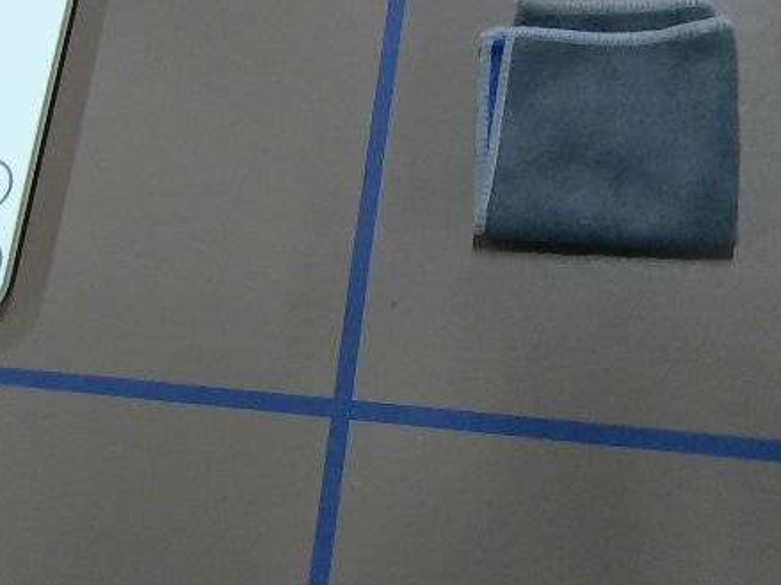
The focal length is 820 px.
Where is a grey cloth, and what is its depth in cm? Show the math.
Pixel: (607, 96)
Endpoints: (477, 121), (737, 127)
Apparent size = √((737 - 477)² + (127 - 121)²) = 260 px
True size ≈ 12.8 cm
Depth = focal length × true size / apparent size = 820 × 12.8 / 260 = 40.4 cm
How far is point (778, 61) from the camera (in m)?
0.417
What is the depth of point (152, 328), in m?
0.453
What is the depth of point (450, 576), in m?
0.386
